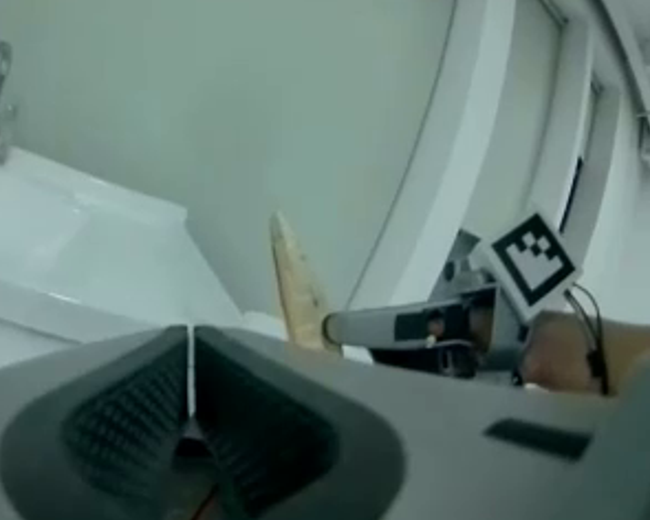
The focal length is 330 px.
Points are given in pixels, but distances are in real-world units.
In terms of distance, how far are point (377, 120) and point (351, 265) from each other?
561mm

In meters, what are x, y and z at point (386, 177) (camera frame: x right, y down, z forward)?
(0.247, -0.309, 1.321)

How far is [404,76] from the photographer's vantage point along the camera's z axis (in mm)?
1212

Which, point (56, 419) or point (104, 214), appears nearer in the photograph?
point (56, 419)

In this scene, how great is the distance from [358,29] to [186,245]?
3.154ft

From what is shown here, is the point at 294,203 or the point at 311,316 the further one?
the point at 294,203

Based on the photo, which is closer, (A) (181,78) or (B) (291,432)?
(B) (291,432)

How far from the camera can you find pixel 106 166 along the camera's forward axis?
73.7 centimetres

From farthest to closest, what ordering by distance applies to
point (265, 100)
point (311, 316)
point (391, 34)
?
point (391, 34) → point (265, 100) → point (311, 316)

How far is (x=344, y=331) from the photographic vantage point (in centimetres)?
27.1

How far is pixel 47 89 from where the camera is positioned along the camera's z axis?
0.57 meters

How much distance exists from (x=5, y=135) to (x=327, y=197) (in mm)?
997

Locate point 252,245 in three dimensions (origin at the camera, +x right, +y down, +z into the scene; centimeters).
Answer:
(-23.3, -4.2, 109.5)

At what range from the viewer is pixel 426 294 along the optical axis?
1422 mm

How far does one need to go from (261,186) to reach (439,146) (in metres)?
0.72

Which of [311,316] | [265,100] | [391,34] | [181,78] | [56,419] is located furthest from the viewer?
[391,34]

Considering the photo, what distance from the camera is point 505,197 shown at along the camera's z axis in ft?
6.25

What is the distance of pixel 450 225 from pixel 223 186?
891mm

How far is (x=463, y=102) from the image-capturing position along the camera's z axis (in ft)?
4.01

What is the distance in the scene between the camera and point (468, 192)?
1.36 m

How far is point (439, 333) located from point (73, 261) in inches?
20.54

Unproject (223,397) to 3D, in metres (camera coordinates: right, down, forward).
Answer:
(-0.027, 0.042, 0.097)

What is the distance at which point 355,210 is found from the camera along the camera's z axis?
1289 millimetres
